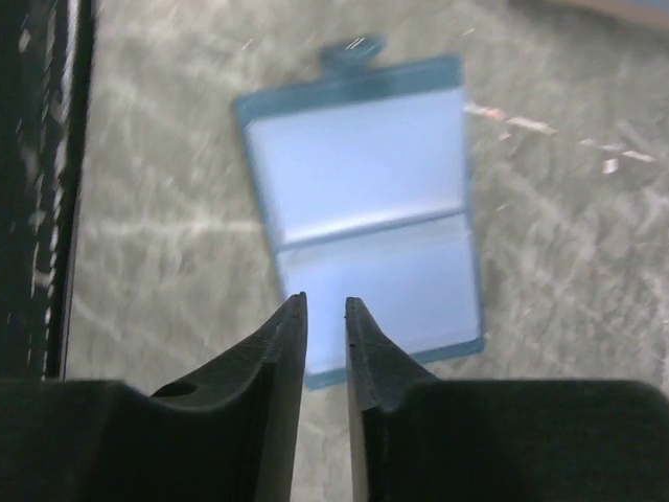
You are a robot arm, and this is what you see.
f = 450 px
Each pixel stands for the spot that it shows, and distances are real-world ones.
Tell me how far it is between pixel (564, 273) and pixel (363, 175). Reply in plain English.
Around 130 mm, point to point.
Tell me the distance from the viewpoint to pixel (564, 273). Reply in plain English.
249 mm.
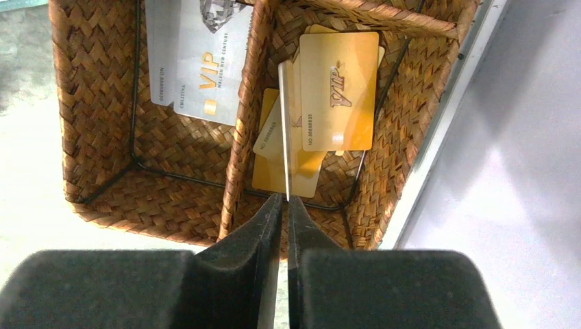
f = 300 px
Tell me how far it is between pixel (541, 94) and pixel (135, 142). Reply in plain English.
Around 290 mm, point to point.
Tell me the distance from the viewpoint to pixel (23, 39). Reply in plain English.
217 mm.
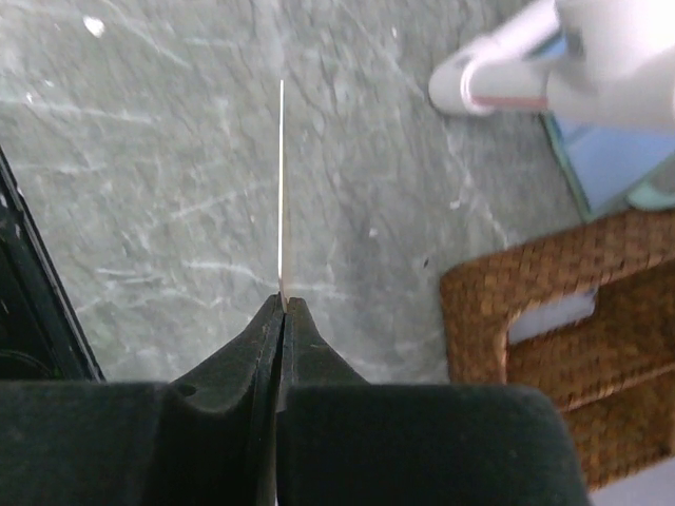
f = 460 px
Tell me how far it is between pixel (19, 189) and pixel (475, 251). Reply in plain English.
Around 320 mm, point to point.
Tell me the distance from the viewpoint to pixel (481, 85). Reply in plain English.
260 mm.
